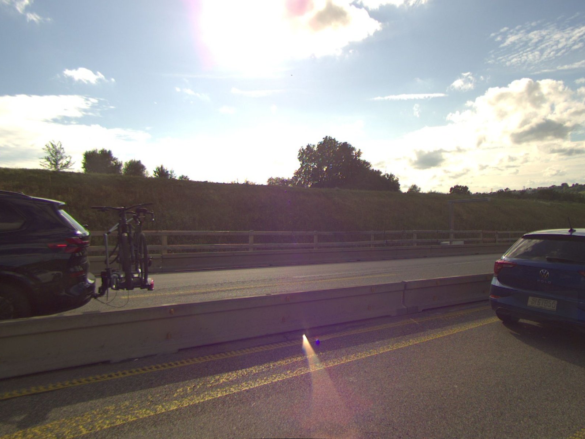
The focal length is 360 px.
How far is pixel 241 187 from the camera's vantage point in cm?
5668

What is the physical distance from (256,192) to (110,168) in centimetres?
2282

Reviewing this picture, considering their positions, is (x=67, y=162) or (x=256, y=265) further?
(x=67, y=162)

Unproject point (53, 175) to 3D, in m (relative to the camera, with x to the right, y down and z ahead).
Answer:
(-28.75, -5.06, 43.42)

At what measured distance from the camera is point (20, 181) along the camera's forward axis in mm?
40275

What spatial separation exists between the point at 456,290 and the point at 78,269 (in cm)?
617

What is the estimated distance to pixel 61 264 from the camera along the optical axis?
14.0 ft

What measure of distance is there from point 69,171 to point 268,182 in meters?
29.0

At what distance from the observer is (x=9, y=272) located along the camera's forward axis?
406 centimetres

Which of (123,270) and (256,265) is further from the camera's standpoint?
(256,265)

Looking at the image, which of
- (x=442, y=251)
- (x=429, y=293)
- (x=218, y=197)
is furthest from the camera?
(x=218, y=197)

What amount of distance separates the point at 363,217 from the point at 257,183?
62.8 feet

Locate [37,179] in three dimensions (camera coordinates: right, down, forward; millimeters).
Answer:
(-29574, -4402, 41749)

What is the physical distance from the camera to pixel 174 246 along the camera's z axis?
4883 millimetres

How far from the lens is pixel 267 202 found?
5478cm

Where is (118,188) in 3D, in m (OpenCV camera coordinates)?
(-21.91, -3.76, 45.46)

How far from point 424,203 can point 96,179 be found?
6200 centimetres

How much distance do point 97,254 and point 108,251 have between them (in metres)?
0.14

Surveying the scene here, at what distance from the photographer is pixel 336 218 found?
5801 cm

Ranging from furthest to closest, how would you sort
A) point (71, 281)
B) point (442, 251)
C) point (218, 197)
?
point (218, 197), point (442, 251), point (71, 281)

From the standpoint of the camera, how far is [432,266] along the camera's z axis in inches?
463

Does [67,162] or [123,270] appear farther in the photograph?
[67,162]

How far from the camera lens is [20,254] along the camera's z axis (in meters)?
4.07
